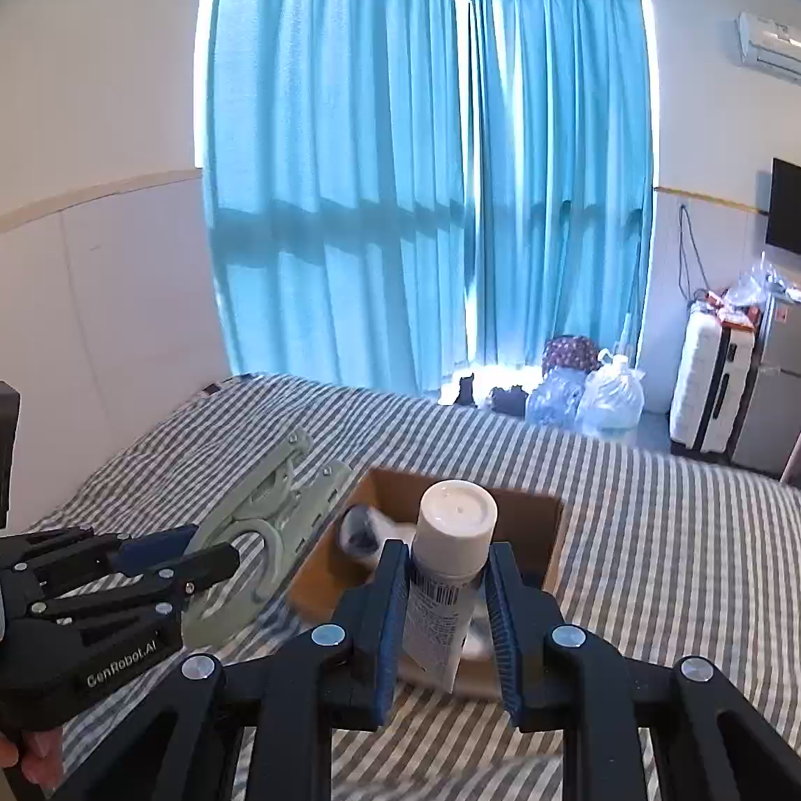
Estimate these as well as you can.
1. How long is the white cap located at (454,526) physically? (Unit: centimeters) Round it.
3 cm
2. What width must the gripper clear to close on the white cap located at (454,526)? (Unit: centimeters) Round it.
2 cm
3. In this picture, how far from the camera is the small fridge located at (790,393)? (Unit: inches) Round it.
55 in
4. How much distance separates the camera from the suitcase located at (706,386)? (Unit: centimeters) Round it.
156 cm
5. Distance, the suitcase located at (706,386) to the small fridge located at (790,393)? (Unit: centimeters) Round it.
42 cm
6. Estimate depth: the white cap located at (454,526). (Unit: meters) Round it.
0.10 m
